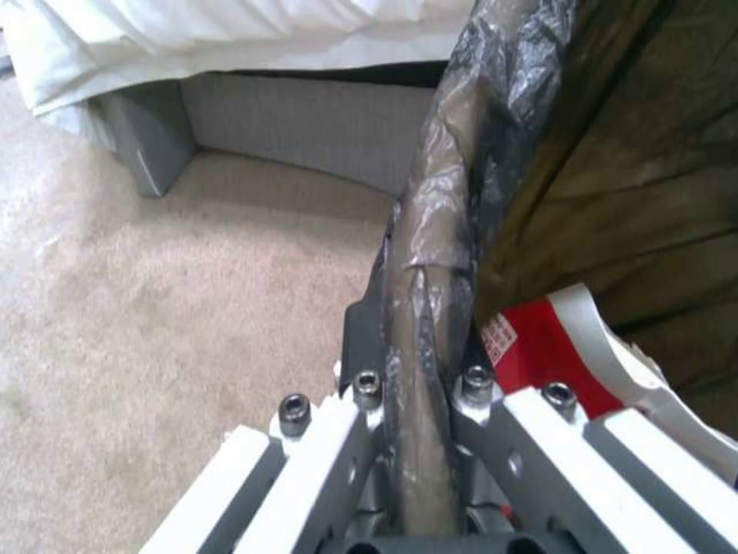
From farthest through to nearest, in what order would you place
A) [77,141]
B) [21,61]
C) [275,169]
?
[77,141], [275,169], [21,61]

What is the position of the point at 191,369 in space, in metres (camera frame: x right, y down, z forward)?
(-0.252, 0.095, 0.532)

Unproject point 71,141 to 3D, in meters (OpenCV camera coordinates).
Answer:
(-0.742, -0.259, 0.924)

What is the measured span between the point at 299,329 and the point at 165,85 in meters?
0.491

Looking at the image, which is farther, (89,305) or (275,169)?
(275,169)

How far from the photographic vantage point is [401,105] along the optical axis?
1.958ft

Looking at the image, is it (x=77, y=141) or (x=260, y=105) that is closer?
(x=260, y=105)

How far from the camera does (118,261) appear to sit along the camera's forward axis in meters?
0.670

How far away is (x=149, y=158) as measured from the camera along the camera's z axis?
0.725m

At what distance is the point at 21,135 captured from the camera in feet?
3.151

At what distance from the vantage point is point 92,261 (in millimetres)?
675

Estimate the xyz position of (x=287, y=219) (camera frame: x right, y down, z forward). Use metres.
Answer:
(-0.152, -0.085, 0.701)

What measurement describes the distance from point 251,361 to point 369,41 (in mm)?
356

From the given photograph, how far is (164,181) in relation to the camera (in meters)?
0.768

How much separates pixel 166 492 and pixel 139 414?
0.343 ft

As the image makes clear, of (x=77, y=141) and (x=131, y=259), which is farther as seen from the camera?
(x=77, y=141)

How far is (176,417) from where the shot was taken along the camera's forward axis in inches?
19.39

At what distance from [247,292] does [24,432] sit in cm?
32.1

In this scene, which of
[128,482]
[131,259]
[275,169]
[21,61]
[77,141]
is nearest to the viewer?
[128,482]

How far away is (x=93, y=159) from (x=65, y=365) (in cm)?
48.2

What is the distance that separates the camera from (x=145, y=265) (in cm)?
65.8

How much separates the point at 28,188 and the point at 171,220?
15.56 inches

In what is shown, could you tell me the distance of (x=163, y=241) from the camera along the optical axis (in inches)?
27.22
